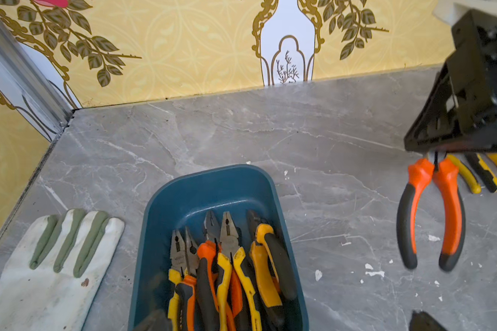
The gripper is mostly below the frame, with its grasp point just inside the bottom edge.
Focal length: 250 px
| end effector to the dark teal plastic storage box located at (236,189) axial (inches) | 10.4 |
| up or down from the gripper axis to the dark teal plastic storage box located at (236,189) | down |
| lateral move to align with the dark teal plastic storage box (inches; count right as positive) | -2.8 |
